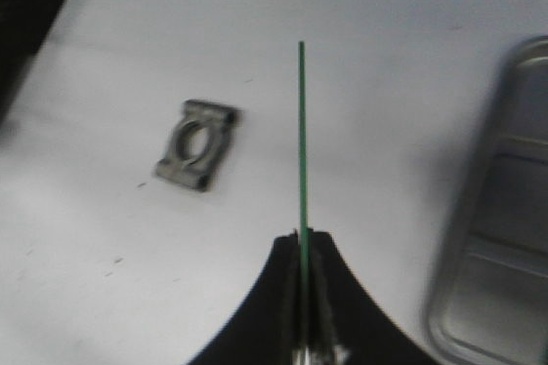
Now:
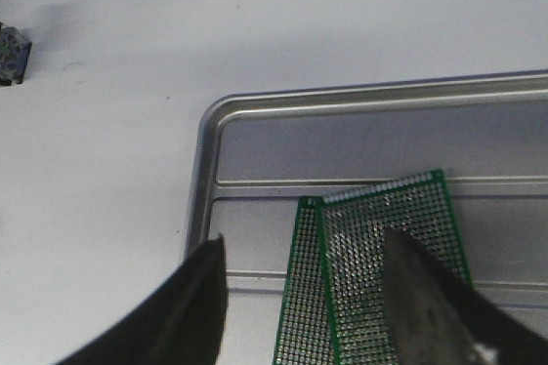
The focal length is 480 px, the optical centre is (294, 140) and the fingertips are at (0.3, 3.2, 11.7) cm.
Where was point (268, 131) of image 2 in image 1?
out of view
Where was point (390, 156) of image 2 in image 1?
out of view
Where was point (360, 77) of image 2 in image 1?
out of view
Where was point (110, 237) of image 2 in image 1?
[367, 168]
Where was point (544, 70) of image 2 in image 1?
out of view
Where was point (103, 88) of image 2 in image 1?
[379, 6]
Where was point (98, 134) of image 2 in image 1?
[368, 55]
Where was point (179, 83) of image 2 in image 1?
[473, 13]
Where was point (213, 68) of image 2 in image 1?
[521, 3]
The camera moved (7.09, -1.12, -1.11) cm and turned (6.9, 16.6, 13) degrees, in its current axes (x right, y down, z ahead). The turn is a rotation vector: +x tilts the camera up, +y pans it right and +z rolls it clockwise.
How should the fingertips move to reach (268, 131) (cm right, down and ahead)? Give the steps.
Match in image 1: out of view, so can't triangulate
Estimated depth ≈ 25.5 cm
Right of the camera = (x − centre x) × depth / focal length = (268 − 294) × 25.5 / 480 = -1.4 cm
Down from the camera = (y − centre y) × depth / focal length = (131 − 140) × 25.5 / 480 = -0.5 cm
Offset = (right, down, depth) − fingertips = (-1.4, -0.5, 25.5) − (0.3, 3.2, 11.7) = (-1.7, -3.7, 13.8) cm
If I closed now, would that point be between the fingertips? no
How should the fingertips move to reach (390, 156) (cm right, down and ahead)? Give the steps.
Match in image 1: out of view, so can't triangulate
Estimated depth ≈ 23.1 cm
Right of the camera = (x − centre x) × depth / focal length = (390 − 294) × 23.1 / 480 = 4.6 cm
Down from the camera = (y − centre y) × depth / focal length = (156 − 140) × 23.1 / 480 = 0.8 cm
Offset = (right, down, depth) − fingertips = (4.6, 0.8, 23.1) − (0.3, 3.2, 11.7) = (4.3, -2.4, 11.4) cm
If I closed now, would that point be between the fingertips? no
